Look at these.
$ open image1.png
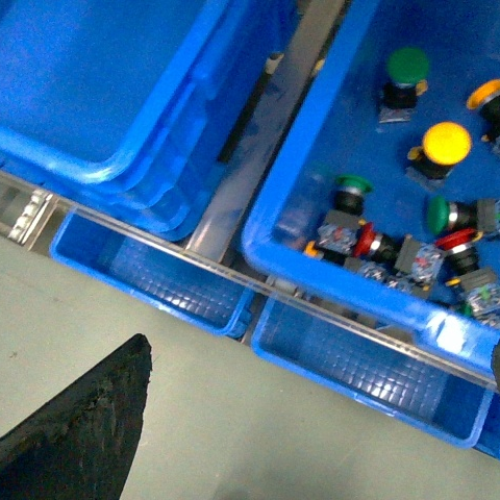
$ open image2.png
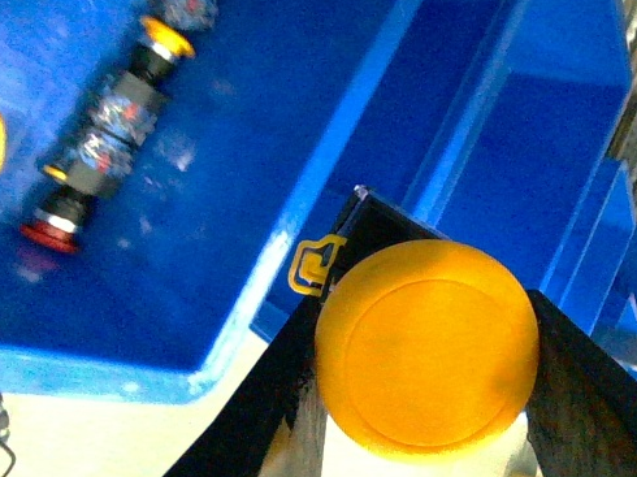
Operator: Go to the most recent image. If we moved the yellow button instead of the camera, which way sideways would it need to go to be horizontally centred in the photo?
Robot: Left.
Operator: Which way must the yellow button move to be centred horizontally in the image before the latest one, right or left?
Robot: Left.
